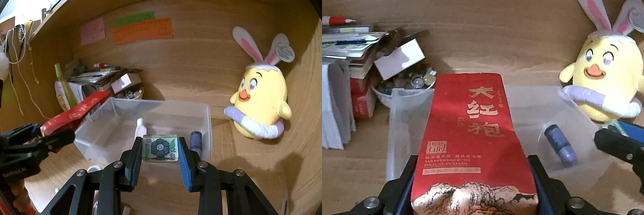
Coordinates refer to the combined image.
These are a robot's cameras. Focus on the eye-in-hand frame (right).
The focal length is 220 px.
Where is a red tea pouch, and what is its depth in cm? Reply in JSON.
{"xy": [473, 149], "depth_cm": 11.2}
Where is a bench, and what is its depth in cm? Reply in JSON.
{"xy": [339, 181], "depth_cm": 23.0}
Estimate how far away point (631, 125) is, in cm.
16.7
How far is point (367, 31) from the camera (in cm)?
29.5
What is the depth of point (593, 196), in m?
0.255
